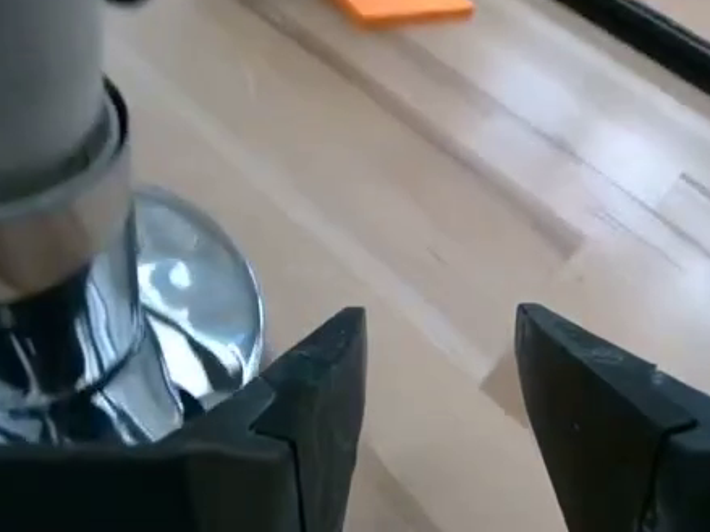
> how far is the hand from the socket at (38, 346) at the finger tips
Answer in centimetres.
approximately 7.6cm
